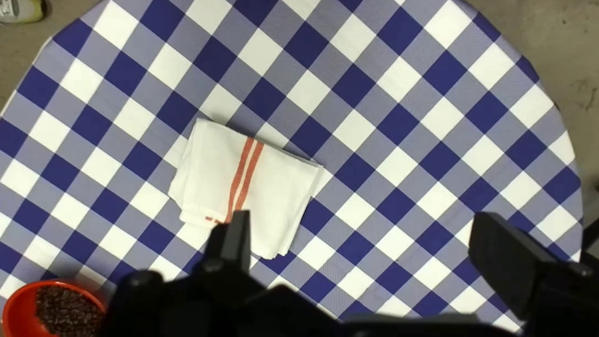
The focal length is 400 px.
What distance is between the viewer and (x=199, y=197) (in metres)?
0.58

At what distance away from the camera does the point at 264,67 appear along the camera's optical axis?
0.53 meters

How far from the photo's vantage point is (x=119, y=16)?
0.51 metres

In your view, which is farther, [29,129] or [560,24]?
[560,24]

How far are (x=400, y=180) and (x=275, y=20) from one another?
276mm

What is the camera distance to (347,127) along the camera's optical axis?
55.5 centimetres

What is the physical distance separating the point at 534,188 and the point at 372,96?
0.27 metres

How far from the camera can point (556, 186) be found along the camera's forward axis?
1.947ft

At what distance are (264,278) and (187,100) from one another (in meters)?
0.29

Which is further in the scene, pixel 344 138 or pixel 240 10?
pixel 344 138

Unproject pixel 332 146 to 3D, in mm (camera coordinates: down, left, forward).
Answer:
(-30, -46, 562)

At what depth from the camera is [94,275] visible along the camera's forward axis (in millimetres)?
614

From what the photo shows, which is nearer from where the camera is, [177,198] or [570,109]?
[177,198]

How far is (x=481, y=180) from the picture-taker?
22.94 inches

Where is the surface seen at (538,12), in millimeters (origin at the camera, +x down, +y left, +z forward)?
(-491, -751, 1314)

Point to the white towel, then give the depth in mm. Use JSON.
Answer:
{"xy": [280, 185], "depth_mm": 574}

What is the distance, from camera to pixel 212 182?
571mm

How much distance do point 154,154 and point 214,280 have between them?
49.0 cm
